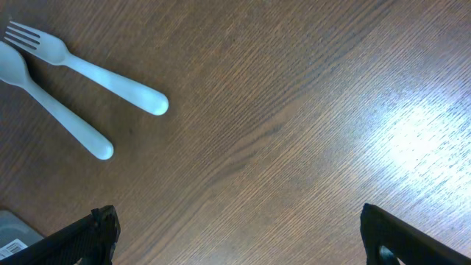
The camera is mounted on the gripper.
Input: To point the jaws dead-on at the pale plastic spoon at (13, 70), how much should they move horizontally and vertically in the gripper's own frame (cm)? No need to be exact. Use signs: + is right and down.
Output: -21, -3
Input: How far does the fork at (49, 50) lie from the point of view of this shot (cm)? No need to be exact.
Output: 22
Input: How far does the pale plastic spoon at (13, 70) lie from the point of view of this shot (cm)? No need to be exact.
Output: 23
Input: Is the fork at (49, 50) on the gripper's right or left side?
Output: left
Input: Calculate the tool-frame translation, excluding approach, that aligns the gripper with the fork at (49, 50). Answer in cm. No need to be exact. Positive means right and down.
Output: -17, -5
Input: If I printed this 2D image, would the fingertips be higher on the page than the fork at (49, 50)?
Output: no
